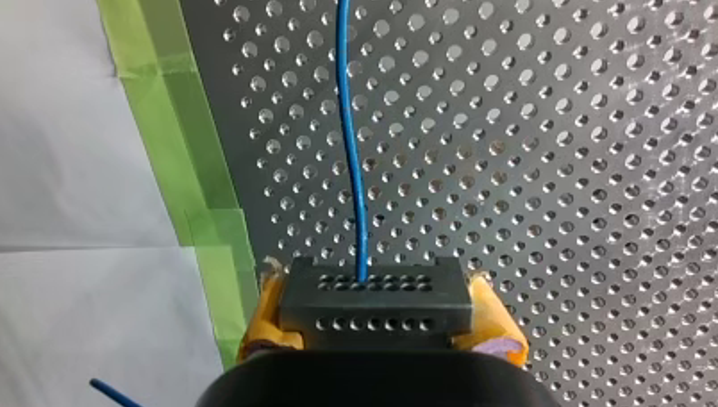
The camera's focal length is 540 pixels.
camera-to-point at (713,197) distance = 33.6 cm
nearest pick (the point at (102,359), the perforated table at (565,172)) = the perforated table at (565,172)
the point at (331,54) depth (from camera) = 32.4 cm
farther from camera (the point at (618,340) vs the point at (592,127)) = the point at (618,340)
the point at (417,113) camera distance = 33.1 cm
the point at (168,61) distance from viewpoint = 33.3 cm
